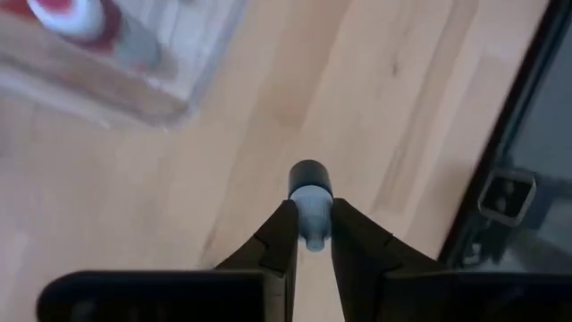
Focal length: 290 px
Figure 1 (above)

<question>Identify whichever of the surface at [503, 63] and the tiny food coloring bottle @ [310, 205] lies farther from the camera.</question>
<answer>surface at [503, 63]</answer>
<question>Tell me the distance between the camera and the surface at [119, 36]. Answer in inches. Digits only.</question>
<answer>6.7</answer>
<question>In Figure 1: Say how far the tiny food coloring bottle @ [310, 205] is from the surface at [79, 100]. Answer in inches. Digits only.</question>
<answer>9.3</answer>
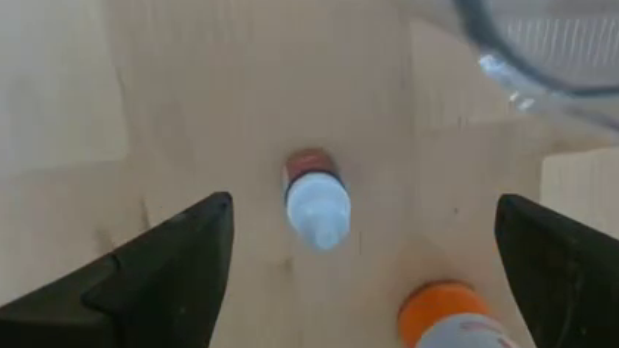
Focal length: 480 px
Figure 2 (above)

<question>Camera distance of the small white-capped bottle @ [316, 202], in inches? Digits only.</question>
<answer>5.1</answer>
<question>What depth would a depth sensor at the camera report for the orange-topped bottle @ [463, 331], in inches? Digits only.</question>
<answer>6.1</answer>
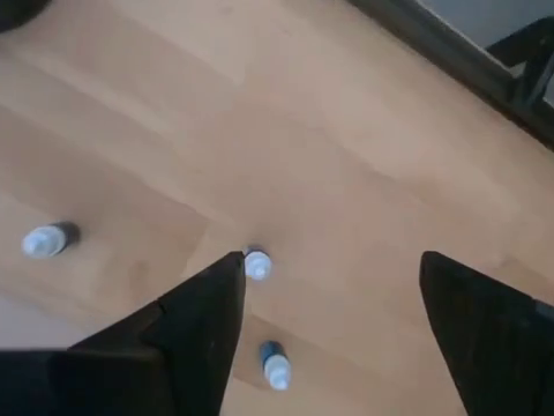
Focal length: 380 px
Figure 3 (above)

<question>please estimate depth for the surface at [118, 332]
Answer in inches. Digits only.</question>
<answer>2.5</answer>
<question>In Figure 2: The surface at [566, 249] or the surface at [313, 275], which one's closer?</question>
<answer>surface at [566, 249]</answer>
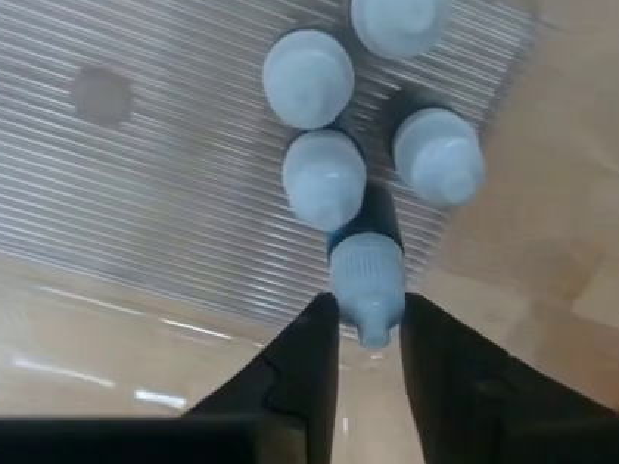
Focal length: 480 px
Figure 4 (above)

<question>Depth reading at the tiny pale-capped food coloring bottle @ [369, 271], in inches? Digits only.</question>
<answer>4.0</answer>
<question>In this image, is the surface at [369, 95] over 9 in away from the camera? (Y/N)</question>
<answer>N</answer>
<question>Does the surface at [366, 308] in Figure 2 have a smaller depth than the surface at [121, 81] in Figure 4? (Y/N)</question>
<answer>N</answer>
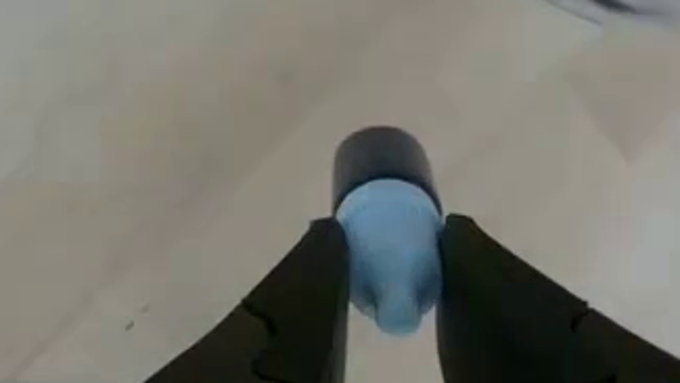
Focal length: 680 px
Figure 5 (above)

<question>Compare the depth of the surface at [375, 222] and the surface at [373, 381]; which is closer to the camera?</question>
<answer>surface at [375, 222]</answer>
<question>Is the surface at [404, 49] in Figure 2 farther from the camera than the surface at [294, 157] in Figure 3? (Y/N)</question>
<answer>N</answer>
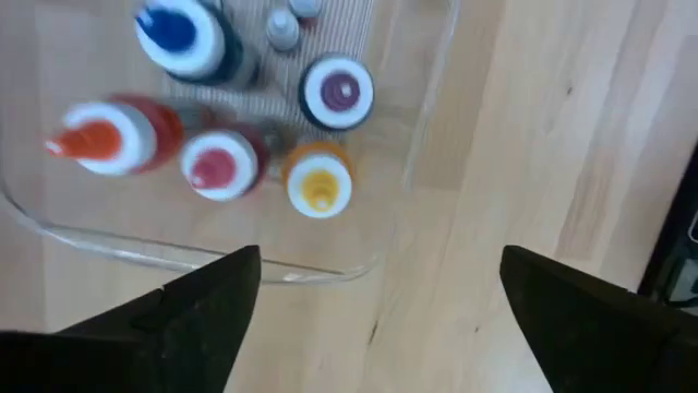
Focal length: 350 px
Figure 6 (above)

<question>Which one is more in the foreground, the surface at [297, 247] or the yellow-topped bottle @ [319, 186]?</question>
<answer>yellow-topped bottle @ [319, 186]</answer>
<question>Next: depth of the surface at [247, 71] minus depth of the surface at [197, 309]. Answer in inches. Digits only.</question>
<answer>5.0</answer>
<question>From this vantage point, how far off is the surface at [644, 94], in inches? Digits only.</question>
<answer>9.9</answer>
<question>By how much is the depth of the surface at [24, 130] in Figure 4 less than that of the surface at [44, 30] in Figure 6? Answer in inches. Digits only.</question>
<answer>2.6</answer>
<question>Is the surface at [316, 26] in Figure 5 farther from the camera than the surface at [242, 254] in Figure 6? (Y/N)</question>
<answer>Y</answer>
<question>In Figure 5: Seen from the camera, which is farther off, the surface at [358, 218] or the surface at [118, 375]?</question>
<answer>surface at [118, 375]</answer>
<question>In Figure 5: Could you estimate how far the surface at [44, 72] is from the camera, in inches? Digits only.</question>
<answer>7.7</answer>
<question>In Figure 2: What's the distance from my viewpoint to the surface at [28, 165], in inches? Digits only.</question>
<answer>6.1</answer>
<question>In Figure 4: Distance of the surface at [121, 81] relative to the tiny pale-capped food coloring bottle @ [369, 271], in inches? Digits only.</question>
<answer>3.3</answer>
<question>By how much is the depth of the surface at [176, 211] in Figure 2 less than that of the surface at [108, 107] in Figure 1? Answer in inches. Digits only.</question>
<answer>3.0</answer>
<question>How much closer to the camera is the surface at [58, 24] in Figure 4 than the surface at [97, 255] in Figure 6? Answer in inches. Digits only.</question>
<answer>4.6</answer>
